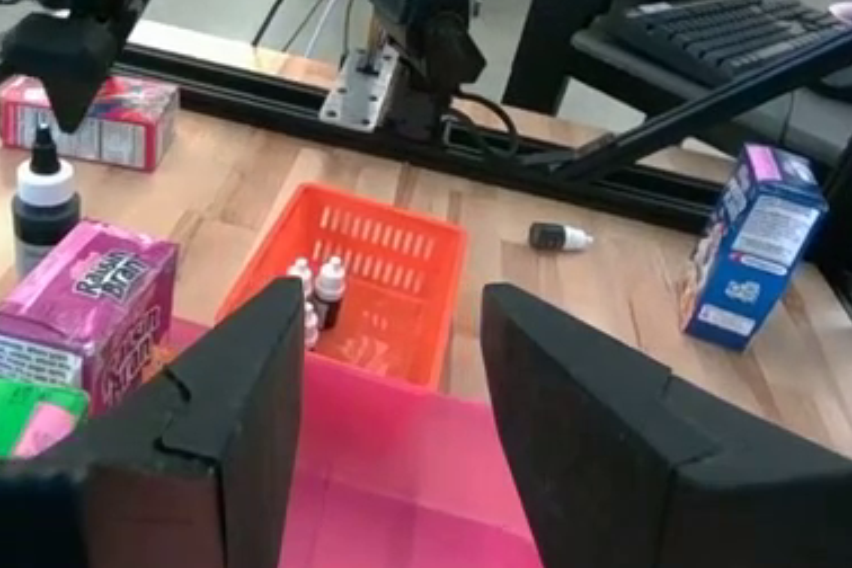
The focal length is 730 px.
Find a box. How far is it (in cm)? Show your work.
Position in the image: (769, 210)
Edges: (705, 339), (797, 156)
Apparent span = √((797 - 705)² + (339 - 156)²) = 205 px
Actual span ≈ 13.5 cm
Distance from the camera = focal length × actual span / apparent span = 730 × 13.5 / 205 = 48.1 cm
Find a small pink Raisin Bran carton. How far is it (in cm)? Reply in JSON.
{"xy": [80, 323], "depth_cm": 24.6}
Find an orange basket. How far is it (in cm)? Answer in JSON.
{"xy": [400, 251], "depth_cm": 47.7}
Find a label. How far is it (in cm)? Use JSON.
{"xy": [34, 364], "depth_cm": 24.2}
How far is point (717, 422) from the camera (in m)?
0.065
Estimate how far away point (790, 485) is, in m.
0.046
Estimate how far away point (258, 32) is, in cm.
302.8
